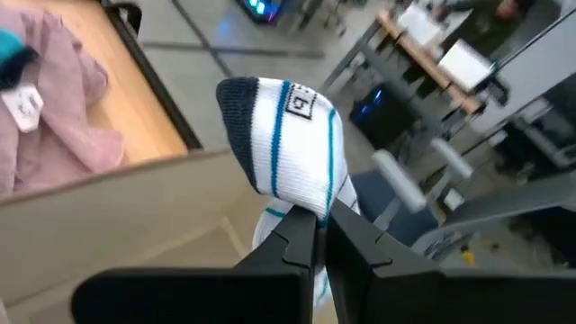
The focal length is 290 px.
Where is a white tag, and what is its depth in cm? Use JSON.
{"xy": [22, 99], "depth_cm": 35.8}
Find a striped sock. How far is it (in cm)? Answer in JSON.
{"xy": [283, 122], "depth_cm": 9.4}
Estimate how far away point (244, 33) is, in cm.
294.3
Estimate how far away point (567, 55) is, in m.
3.088
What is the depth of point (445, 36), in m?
2.858
